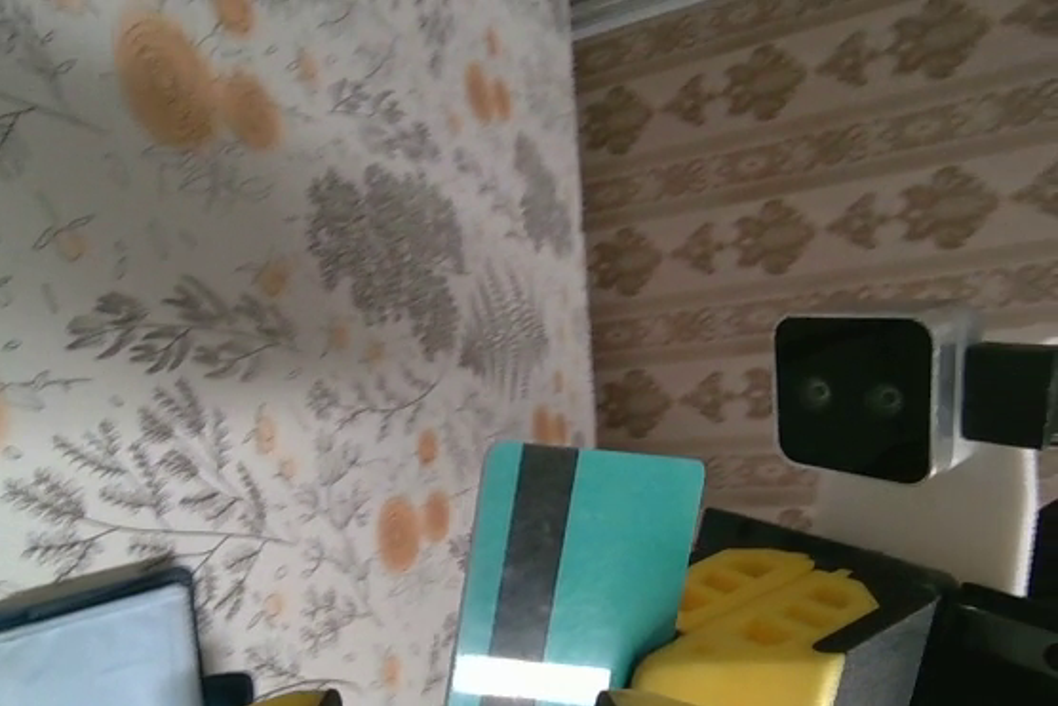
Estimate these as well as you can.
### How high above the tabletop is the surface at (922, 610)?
The surface at (922, 610) is 21.5 cm above the tabletop.

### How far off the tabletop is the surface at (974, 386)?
Relative to the tabletop, the height of the surface at (974, 386) is 23.0 cm.

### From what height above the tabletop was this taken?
The lens's height over the tabletop is 20.2 cm.

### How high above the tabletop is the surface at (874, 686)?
Relative to the tabletop, the height of the surface at (874, 686) is 20.6 cm.

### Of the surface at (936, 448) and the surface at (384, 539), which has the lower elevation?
The one that's lower is the surface at (384, 539).

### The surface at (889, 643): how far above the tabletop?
Measured up from the tabletop, the surface at (889, 643) is at 20.8 cm.

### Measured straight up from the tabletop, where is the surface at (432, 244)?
Measured up from the tabletop, the surface at (432, 244) is at 0.0 cm.

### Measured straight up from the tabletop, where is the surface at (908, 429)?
Relative to the tabletop, the height of the surface at (908, 429) is 21.6 cm.

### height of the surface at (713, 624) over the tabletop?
Relative to the tabletop, the height of the surface at (713, 624) is 17.7 cm.

